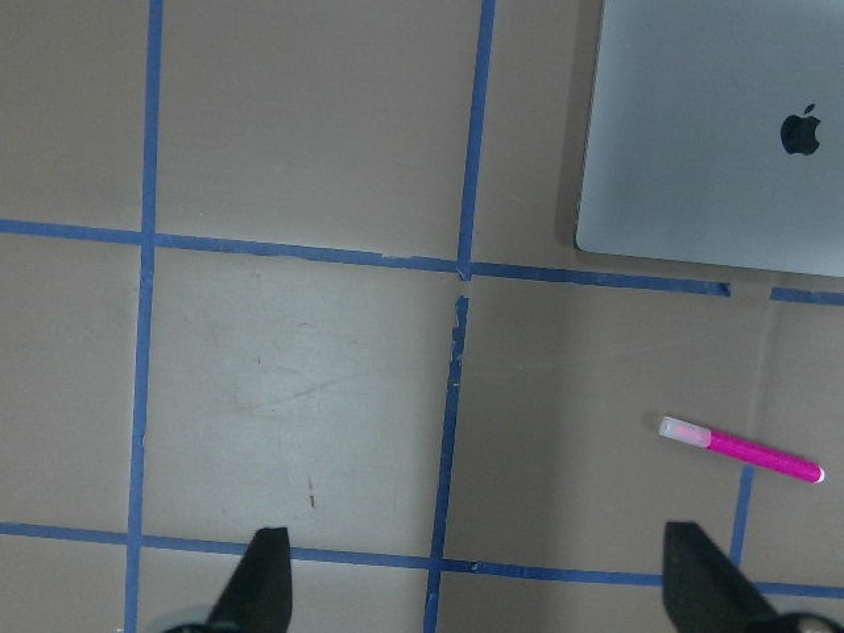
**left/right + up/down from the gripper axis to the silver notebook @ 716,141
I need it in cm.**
right 20.1 centimeters, up 15.5 centimeters

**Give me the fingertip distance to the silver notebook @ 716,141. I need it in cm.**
40.3 centimeters

